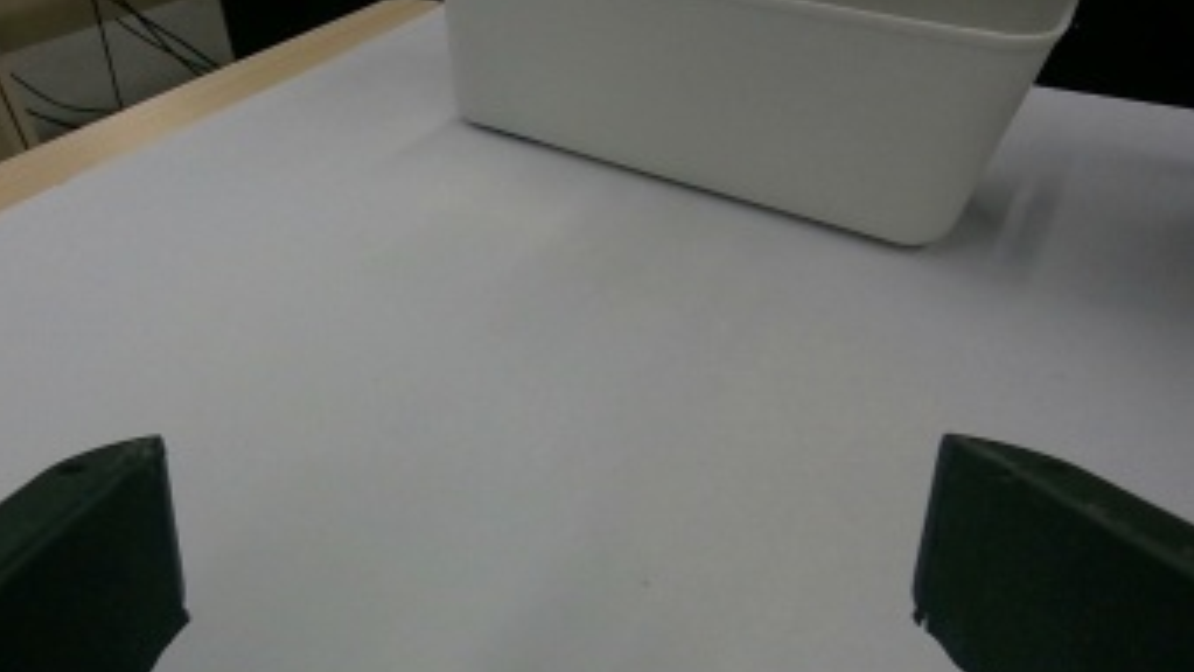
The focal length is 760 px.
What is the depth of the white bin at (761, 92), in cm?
35.8
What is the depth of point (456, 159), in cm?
41.6
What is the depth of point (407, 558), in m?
0.230
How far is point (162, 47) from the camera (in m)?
1.623
